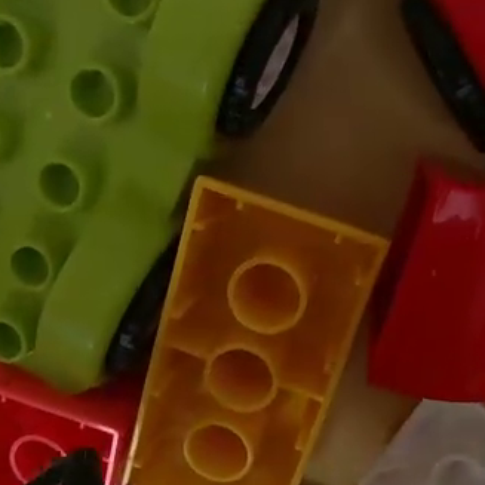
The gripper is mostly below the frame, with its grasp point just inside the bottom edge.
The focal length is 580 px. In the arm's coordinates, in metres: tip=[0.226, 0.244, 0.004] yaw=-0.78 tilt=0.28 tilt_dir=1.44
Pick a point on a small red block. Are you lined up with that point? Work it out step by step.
Small red block: at (45, 442)
Spot straight below the gripper: (303, 456)
Gap right in the picture ≈ -0.053 m
Gap up in the picture ≈ -0.005 m (as if seen from straight overhead; perspective puts the point's pixel above the landing spot)
Picture right, in the arm's axes = (cos(yaw), sin(yaw)) = (cos(-0.78), sin(-0.78)) = (0.711, -0.703)
Picture up, in the arm's axes = (-sin(yaw), cos(yaw)) = (0.703, 0.711)
Move = gap right · picture right + gap up · picture up = -0.053 · (0.711, -0.703) + (-0.005) · (0.703, 0.711) = (-0.041, 0.034) m
Target = tip + move = (0.226, 0.244) + (-0.041, 0.034) = (0.185, 0.278) m
Distance to move = √((-0.041)² + 0.034²) = 0.053 m
Lined up (within 0.02 m)? 0.053 ≥ 0.02, so no
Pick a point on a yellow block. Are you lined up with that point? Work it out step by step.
Yellow block: at (243, 375)
Spot straight below the gripper: (303, 456)
Gap right in the picture ≈ -0.011 m
Gap up in the picture ≈ 0.013 m
Picture right, in the arm's axes = (cos(yaw), sin(yaw)) = (cos(-0.78), sin(-0.78)) = (0.711, -0.703)
Picture up, in the arm's axes = (-sin(yaw), cos(yaw)) = (0.703, 0.711)
Move = gap right · picture right + gap up · picture up = -0.011 · (0.711, -0.703) + 0.013 · (0.703, 0.711) = (0.001, 0.017) m
Target = tip + move = (0.226, 0.244) + (0.001, 0.017) = (0.227, 0.261) m
Distance to move = √(0.001² + 0.017²) = 0.017 m
Lined up (within 0.02 m)? 0.017 < 0.02, so yes
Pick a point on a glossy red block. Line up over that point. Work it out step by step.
Glossy red block: at (481, 284)
Spot straight below the gripper: (303, 456)
Gap right in the picture ≈ 0.028 m
Gap up in the picture ≈ 0.033 m
Picture right, in the arm's axes = (cos(yaw), sin(yaw)) = (cos(-0.78), sin(-0.78)) = (0.711, -0.703)
Picture up, in the arm's axes = (-sin(yaw), cos(yaw)) = (0.703, 0.711)
Move = gap right · picture right + gap up · picture up = 0.028 · (0.711, -0.703) + 0.033 · (0.703, 0.711) = (0.043, 0.004) m
Target = tip + move = (0.226, 0.244) + (0.043, 0.004) = (0.269, 0.248) m
Distance to move = √(0.043² + 0.004²) = 0.043 m
Already lined up (within 0.02 m)? 0.043 ≥ 0.02, so no
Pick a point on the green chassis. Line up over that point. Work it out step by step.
Green chassis: at (60, 134)
Spot straight below the gripper: (303, 456)
Gap right in the picture ≈ -0.044 m
Gap up in the picture ≈ 0.055 m
Picture right, in the arm's axes = (cos(yaw), sin(yaw)) = (cos(-0.78), sin(-0.78)) = (0.711, -0.703)
Picture up, in the arm's axes = (-sin(yaw), cos(yaw)) = (0.703, 0.711)
Move = gap right · picture right + gap up · picture up = -0.044 · (0.711, -0.703) + 0.055 · (0.703, 0.711) = (0.007, 0.070) m
Target = tip + move = (0.226, 0.244) + (0.007, 0.070) = (0.233, 0.314) m
Distance to move = √(0.007² + 0.070²) = 0.070 m
Already lined up (within 0.02 m)? 0.070 ≥ 0.02, so no
